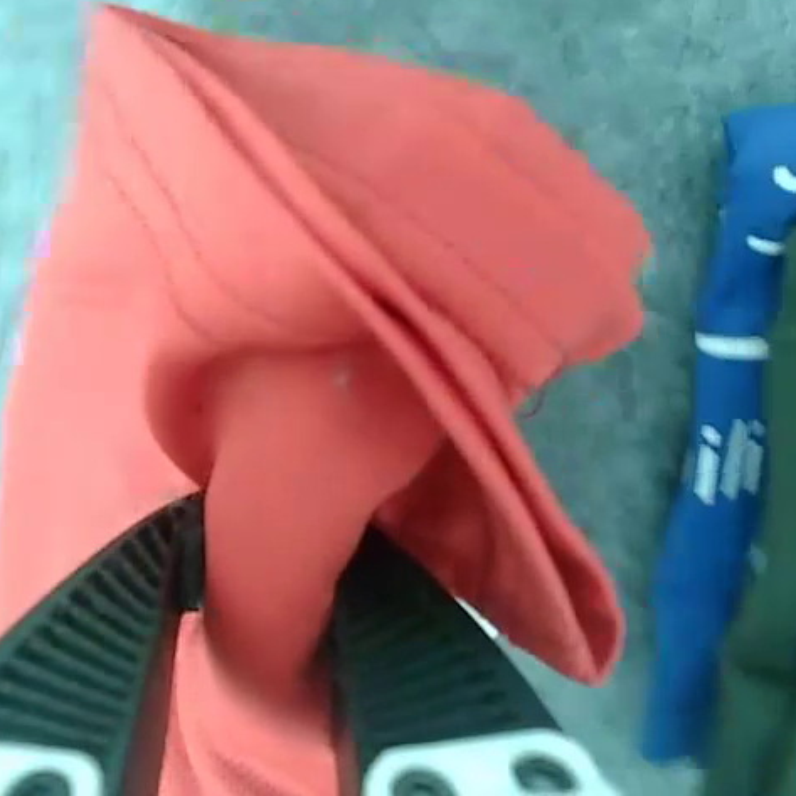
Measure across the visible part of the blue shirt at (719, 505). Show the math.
Physical size ≈ 15.8 cm
Endpoints: (676, 758), (788, 104)
Size in pixels = √((788 − 676)² + (758 − 104)²) = 664 px
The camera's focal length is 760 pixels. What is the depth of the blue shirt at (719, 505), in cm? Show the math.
Distance from the camera = focal length × physical size ÷ size in pixels = 760 × 15.8 ÷ 664 = 18.1 cm
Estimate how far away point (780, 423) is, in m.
0.153
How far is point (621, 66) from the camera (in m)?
0.172
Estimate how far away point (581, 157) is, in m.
0.178
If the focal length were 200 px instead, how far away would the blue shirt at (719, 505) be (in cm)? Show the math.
Distance from the camera = focal length × physical size ÷ size in pixels = 200 × 15.8 ÷ 664 = 4.8 cm
